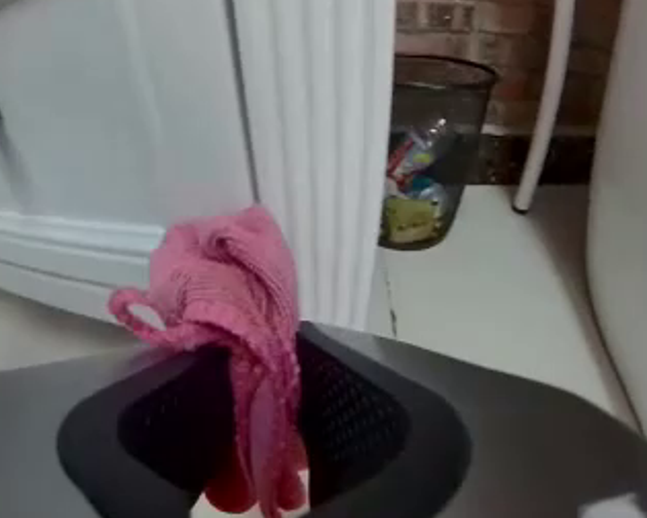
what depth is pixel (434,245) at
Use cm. Its depth is about 57.5 centimetres.
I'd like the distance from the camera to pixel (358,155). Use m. Maybe 0.108 metres.
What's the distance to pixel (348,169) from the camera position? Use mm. Depth: 113 millimetres.
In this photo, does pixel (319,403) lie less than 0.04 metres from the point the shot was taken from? No
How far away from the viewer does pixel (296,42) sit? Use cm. Maybe 8.0 centimetres.
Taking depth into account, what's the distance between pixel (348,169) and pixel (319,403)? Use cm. Roughly 8.5 centimetres in a straight line.
